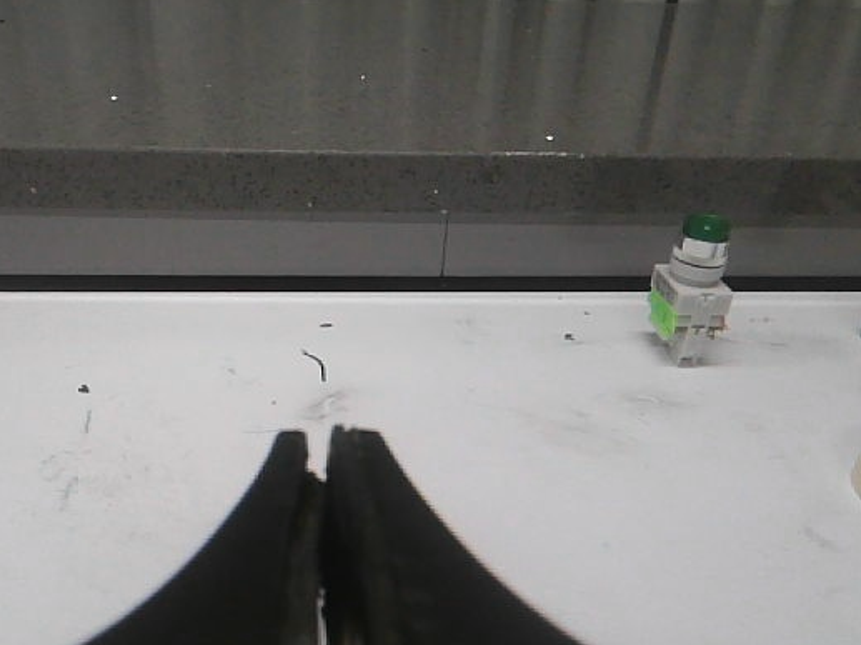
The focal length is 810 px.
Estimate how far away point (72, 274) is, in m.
0.534
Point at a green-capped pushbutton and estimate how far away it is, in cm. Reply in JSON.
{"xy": [710, 227], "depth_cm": 43.7}
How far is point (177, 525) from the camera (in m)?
0.346
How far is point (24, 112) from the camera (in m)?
0.550
